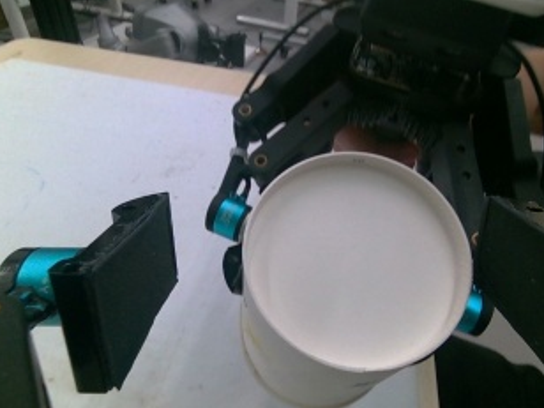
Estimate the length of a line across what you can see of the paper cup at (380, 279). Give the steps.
Physical size ≈ 4.9 cm
Opposite edges: (244, 279), (470, 279)
Size in pixels = 470 - 244 = 226 px
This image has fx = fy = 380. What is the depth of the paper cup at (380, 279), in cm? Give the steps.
Distance from the camera = focal length × physical size / size in pixels = 380 × 4.9 / 226 = 8.2 cm
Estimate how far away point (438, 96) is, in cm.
13.5
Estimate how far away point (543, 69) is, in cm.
24.0
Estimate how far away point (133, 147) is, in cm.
36.6
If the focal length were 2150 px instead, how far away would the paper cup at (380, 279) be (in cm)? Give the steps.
Distance from the camera = focal length × physical size / size in pixels = 2150 × 4.9 / 226 = 46.6 cm
